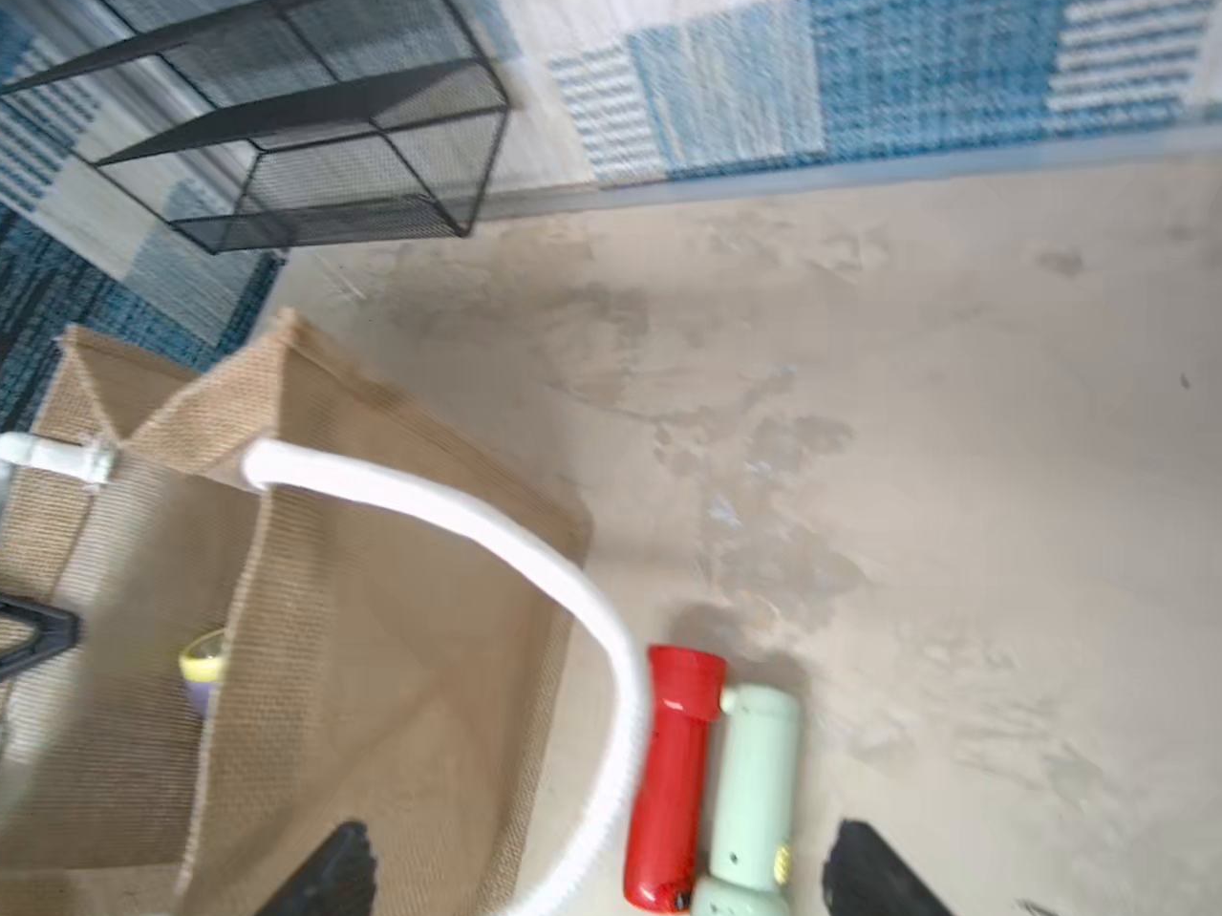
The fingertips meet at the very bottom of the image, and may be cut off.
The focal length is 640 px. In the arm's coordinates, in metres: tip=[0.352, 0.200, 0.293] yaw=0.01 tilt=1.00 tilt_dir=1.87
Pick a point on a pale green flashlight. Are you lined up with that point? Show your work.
Pale green flashlight: at (738, 906)
Going straight down, the gripper lands at: (826, 865)
Error right in the picture ≈ -0.035 m
Error up in the picture ≈ -0.016 m
Picture right, in the arm's axes = (cos(yaw), sin(yaw)) = (cos(0.01), sin(0.01)) = (1.000, 0.010)
Picture up, in the arm's axes = (-sin(yaw), cos(yaw)) = (-0.010, 1.000)
Move = error right × picture right + error up × picture up = -0.035 × (1.000, 0.010) + (-0.016) × (-0.010, 1.000) = (-0.035, -0.016) m
Goal = tip + move = (0.352, 0.200) + (-0.035, -0.016) = (0.317, 0.184) m
Length of the move = √((-0.035)² + (-0.016)²) = 0.038 m
Lined up (within 0.02 m)? 0.038 ≥ 0.02, so no
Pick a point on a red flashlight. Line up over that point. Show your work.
Red flashlight: at (686, 671)
Going straight down, the gripper lands at: (826, 865)
Error right in the picture ≈ -0.053 m
Error up in the picture ≈ 0.084 m
Picture right, in the arm's axes = (cos(yaw), sin(yaw)) = (cos(0.01), sin(0.01)) = (1.000, 0.010)
Picture up, in the arm's axes = (-sin(yaw), cos(yaw)) = (-0.010, 1.000)
Move = error right × picture right + error up × picture up = -0.053 × (1.000, 0.010) + 0.084 × (-0.010, 1.000) = (-0.054, 0.083) m
Goal = tip + move = (0.352, 0.200) + (-0.054, 0.083) = (0.298, 0.283) m
Length of the move = √((-0.054)² + 0.083²) = 0.099 m
Lined up before moving (within 0.02 m)? 0.099 ≥ 0.02, so no
